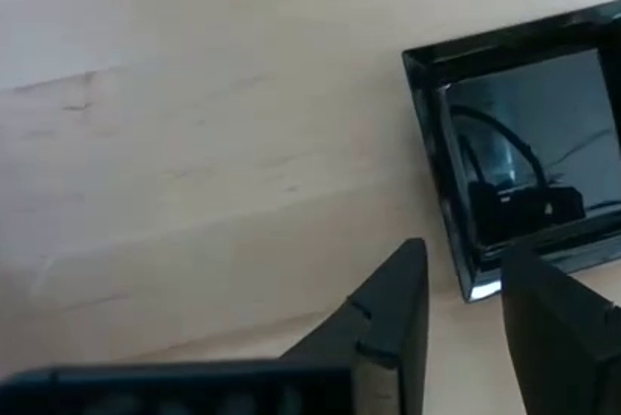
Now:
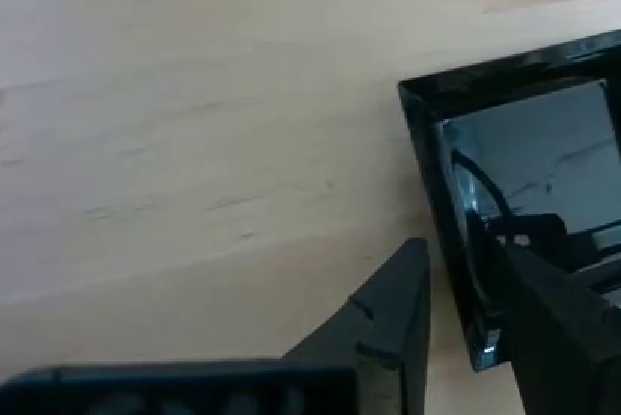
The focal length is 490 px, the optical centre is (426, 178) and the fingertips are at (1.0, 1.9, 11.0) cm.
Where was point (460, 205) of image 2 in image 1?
[459, 165]
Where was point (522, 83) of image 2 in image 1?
[521, 50]
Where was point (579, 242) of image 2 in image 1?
[568, 197]
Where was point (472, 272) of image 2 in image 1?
[470, 223]
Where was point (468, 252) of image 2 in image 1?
[466, 208]
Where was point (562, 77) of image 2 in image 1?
[559, 45]
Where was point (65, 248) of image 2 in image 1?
[146, 203]
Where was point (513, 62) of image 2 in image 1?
[509, 32]
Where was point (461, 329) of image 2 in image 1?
[455, 272]
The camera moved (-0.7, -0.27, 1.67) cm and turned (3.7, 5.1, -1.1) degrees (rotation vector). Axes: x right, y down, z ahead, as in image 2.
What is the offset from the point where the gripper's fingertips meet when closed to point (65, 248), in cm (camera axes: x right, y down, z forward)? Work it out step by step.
In image 1: (146, 203)
Lens distortion: small, but the parallax is too slight for a reliable depth
Depth by eye ≈ 10.2 cm
Right of the camera = (x − centre x) × depth / focal length = (65 − 426) × 10.2 / 490 = -7.5 cm
Down from the camera = (y − centre y) × depth / focal length = (248 − 178) × 10.2 / 490 = 1.5 cm
Offset = (right, down, depth) − fingertips = (-7.5, 1.5, 10.2) − (1.0, 1.9, 11.0) = (-8.5, -0.4, -0.8) cm
Between the fingers? no
